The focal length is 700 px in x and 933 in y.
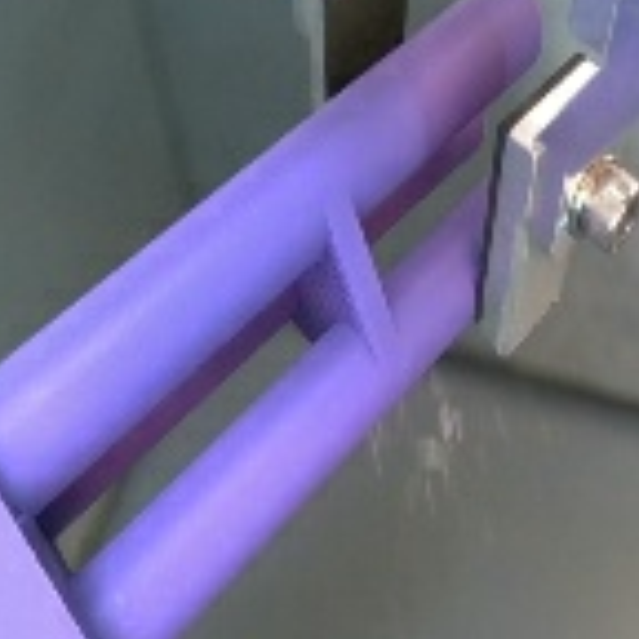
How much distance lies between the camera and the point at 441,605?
0.28 meters

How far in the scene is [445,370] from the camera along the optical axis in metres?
0.33

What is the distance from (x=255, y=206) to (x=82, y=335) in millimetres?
32

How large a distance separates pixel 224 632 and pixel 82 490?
170 mm

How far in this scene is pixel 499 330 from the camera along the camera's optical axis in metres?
0.14

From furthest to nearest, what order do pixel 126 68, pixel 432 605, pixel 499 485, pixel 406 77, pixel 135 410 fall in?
pixel 126 68 → pixel 499 485 → pixel 432 605 → pixel 406 77 → pixel 135 410

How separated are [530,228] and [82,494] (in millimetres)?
89

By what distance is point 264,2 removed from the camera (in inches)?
13.35

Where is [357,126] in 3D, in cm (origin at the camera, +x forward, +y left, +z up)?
(13.2, -0.7, 2.7)

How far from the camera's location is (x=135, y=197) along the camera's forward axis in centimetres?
34.2

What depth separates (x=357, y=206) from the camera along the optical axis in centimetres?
13.2

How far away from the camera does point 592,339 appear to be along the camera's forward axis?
0.30 metres

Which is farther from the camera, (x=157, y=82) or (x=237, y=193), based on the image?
(x=157, y=82)

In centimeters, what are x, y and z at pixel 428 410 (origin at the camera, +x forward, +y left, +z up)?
(32.2, -5.1, -3.2)

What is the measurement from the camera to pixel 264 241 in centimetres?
12.0

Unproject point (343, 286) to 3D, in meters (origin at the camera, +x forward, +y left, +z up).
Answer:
(0.131, -0.005, 0.005)

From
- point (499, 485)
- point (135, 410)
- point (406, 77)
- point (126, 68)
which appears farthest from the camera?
point (126, 68)

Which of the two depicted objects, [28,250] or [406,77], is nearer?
[406,77]

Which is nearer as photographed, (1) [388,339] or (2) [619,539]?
(1) [388,339]

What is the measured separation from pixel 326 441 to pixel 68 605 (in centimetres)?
4.8

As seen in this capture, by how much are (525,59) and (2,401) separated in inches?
4.65

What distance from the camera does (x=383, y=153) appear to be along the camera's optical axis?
0.437 feet

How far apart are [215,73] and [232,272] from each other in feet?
0.82
